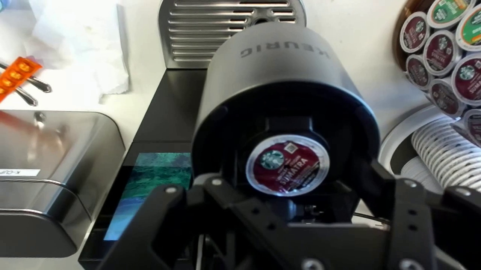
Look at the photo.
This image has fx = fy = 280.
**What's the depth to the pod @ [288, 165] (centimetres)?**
17.1 centimetres

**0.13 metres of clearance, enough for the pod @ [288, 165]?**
Yep

